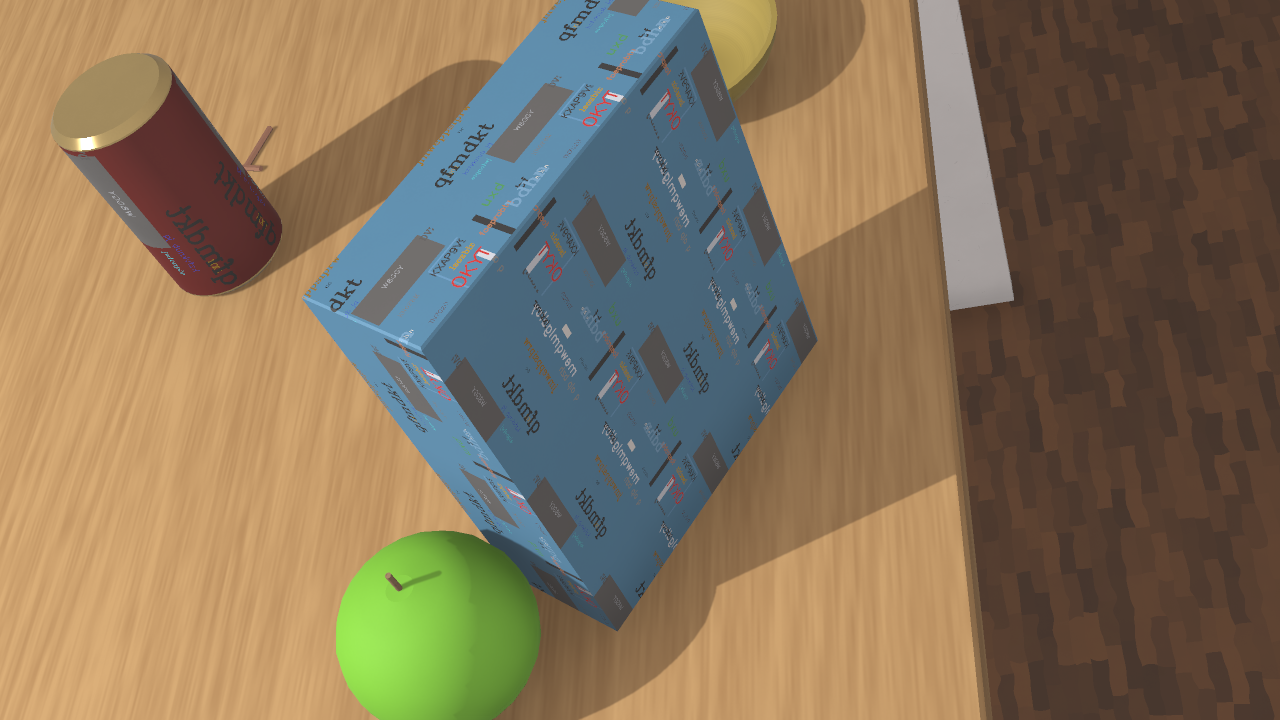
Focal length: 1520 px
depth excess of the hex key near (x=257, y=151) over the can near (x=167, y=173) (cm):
13.1
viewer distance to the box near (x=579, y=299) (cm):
52.6
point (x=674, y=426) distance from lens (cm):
60.2
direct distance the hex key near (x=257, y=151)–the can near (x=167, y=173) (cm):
13.5
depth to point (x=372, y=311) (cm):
48.7
